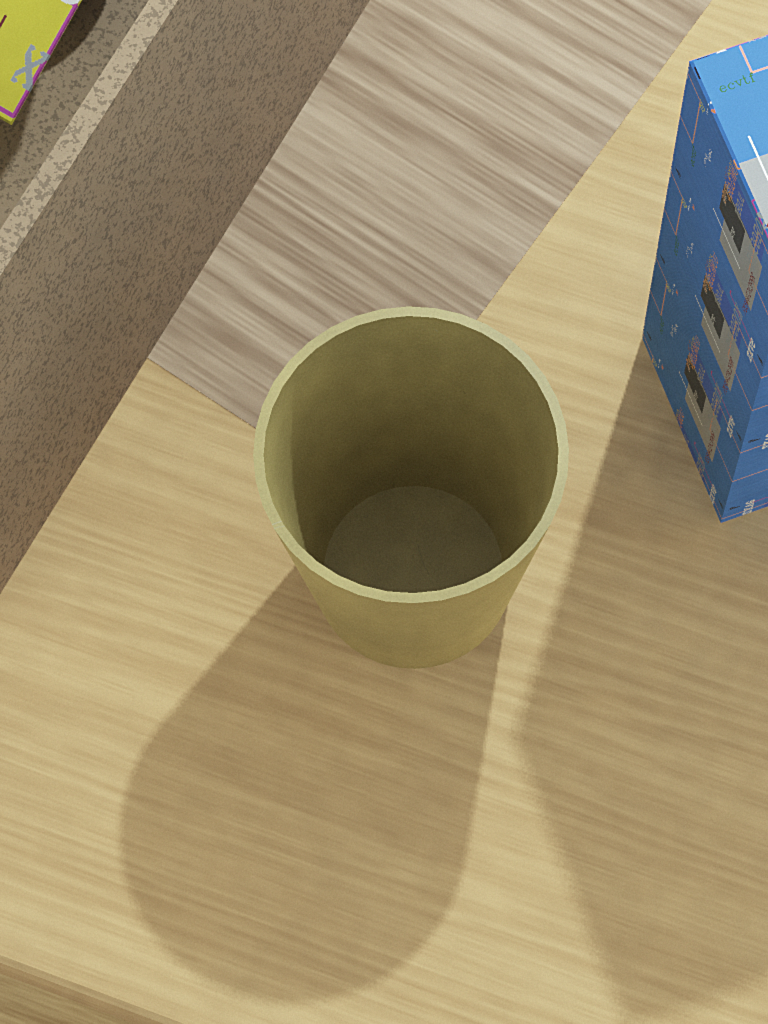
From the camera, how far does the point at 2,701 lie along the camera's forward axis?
975mm

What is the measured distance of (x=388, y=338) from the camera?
0.90 m

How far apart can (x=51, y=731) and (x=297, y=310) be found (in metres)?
0.16

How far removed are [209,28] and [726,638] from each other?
0.26m

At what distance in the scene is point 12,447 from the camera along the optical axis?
0.92 m

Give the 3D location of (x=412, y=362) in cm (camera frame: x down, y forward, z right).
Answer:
(-4.5, 91.7, 0.9)

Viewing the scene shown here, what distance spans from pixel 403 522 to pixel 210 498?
6.4 centimetres

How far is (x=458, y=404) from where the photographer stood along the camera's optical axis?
0.94m

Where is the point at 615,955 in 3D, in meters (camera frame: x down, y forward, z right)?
(0.138, 0.946, 0.072)

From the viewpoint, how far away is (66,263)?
88.6cm

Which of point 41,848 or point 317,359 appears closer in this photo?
point 317,359

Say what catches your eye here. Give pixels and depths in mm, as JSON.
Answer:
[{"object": "cup", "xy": [411, 477], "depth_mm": 987}]

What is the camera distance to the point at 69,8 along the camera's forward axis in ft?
3.17

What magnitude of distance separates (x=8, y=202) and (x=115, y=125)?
0.17 m

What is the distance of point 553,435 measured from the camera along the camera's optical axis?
88.4 cm

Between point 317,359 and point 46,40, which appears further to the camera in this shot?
point 46,40

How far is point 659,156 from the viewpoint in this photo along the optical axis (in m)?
1.03

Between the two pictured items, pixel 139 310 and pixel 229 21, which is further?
pixel 139 310
